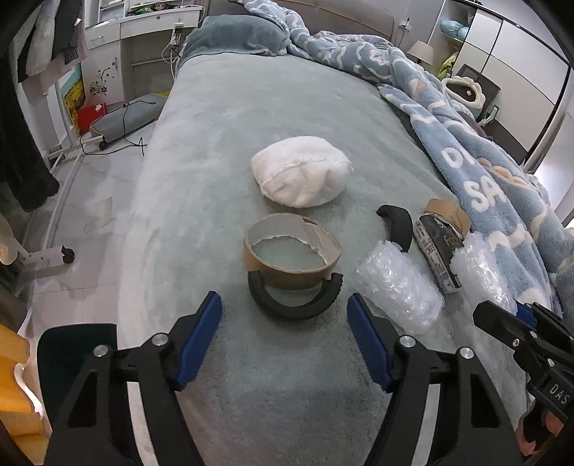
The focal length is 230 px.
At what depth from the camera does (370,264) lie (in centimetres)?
12.2

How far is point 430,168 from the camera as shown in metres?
0.287

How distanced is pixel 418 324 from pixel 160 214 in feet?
0.637

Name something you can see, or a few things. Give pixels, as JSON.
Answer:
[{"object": "floor", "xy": [85, 200]}, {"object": "torn cardboard ring", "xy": [291, 251]}]

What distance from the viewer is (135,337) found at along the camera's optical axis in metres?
0.102

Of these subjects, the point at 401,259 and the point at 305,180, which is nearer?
the point at 401,259

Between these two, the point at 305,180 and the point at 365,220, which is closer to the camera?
the point at 305,180

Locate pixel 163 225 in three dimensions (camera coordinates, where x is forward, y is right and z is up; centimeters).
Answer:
(14.7, -9.1, 0.6)

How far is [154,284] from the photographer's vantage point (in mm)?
121

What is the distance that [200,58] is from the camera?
0.496 metres

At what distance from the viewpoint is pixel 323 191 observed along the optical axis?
6.16 inches

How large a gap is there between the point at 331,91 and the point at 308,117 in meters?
0.200

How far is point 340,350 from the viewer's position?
0.112m

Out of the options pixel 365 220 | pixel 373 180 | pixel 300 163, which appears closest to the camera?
pixel 300 163

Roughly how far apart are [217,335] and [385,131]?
1.235 ft

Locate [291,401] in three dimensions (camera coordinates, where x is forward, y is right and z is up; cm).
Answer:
(9.1, 0.3, -8.5)

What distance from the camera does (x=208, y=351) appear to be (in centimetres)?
10.0

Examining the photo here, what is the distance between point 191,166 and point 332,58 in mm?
804
